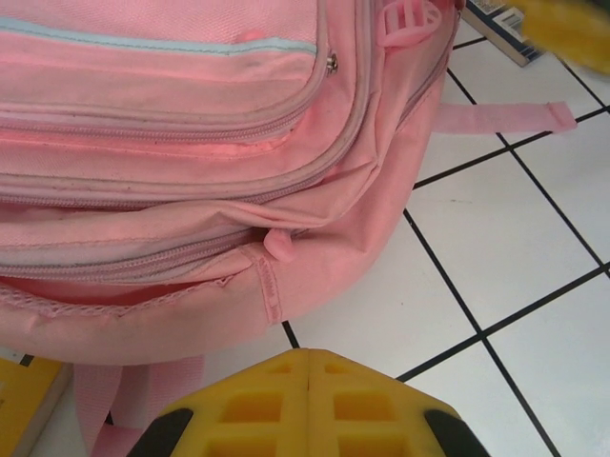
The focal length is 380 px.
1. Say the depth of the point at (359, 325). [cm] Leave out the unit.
21.3
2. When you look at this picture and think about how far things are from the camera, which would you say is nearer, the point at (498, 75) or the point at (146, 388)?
point at (146, 388)
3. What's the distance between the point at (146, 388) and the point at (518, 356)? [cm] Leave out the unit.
20.2
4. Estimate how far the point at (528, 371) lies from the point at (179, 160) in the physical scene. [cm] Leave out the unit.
21.8
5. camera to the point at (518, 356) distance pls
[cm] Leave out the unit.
21.2
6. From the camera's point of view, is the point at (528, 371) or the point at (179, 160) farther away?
point at (528, 371)
